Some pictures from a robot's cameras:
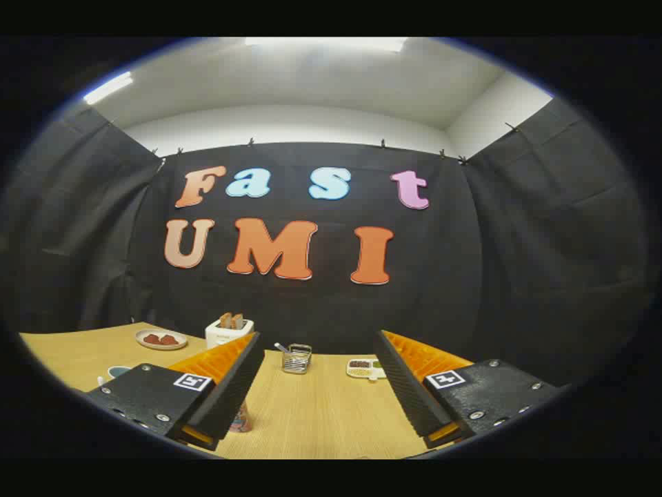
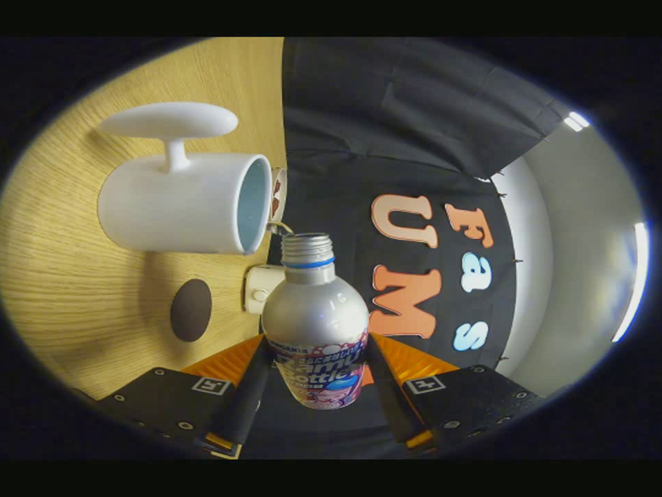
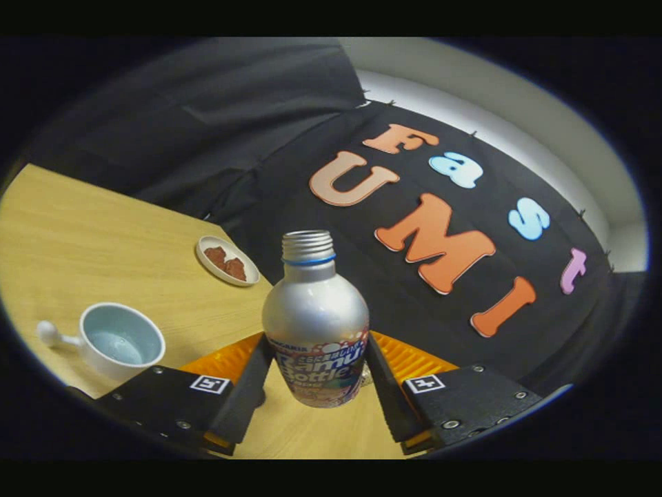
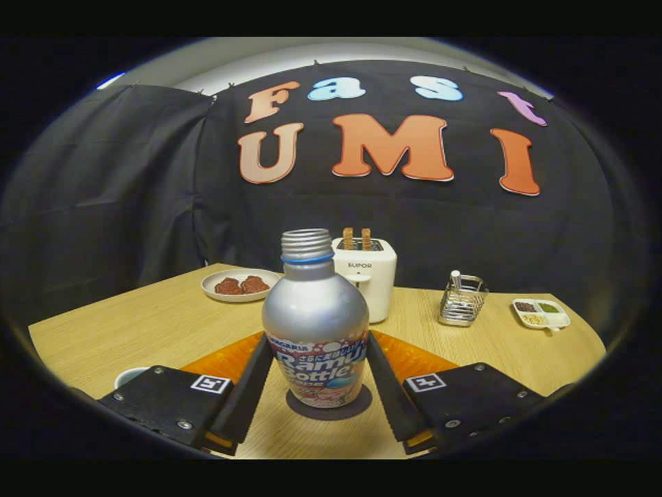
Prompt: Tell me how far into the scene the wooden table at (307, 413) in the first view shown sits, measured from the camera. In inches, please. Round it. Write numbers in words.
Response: Fifteen inches

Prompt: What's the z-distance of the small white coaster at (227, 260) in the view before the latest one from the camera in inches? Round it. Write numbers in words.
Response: Twenty-three inches

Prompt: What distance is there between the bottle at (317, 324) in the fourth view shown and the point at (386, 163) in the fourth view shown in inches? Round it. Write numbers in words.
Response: Twenty-five inches

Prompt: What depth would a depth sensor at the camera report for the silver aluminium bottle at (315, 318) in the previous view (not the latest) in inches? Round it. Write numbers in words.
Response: Four inches

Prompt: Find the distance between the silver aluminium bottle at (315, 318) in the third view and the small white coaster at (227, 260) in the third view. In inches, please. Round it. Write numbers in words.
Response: Twenty-two inches

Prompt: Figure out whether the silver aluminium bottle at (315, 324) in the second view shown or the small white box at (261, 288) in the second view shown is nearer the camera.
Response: The silver aluminium bottle

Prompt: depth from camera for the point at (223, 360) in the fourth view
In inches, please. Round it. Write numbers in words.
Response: Four inches

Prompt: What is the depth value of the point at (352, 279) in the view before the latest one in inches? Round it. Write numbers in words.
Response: Thirty inches

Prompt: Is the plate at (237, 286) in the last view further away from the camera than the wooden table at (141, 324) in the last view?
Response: Yes

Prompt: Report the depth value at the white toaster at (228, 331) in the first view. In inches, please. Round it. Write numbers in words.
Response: Twenty-two inches

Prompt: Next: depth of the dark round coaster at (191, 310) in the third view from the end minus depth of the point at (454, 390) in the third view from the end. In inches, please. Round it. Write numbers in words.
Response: Eight inches

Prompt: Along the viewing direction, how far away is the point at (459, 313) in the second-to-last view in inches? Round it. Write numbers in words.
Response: Twenty-six inches

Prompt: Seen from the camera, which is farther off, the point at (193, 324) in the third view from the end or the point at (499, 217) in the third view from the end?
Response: The point at (499, 217) in the third view from the end

